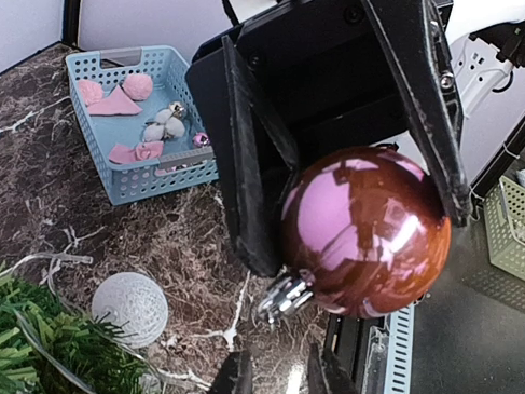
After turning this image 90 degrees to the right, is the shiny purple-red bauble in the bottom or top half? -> Bottom.
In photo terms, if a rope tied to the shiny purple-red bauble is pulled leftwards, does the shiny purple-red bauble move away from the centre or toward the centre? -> Toward the centre.
